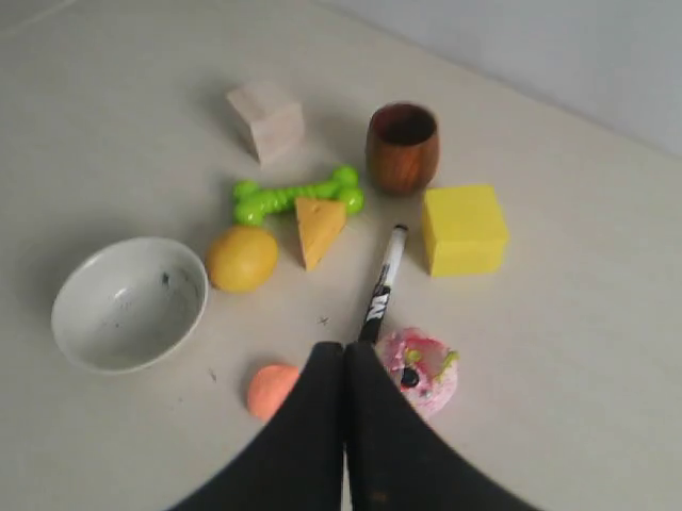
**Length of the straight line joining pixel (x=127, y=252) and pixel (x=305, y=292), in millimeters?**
Approximately 167 millimeters.

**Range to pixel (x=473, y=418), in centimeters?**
It's 40.9 centimeters away.

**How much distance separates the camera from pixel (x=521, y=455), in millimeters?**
Approximately 392 millimeters.

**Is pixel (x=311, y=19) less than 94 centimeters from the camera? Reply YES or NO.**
YES.

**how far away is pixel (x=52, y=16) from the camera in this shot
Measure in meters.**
Close to 0.780 meters.

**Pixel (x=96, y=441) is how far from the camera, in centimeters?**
Somewhere near 42.3 centimeters.

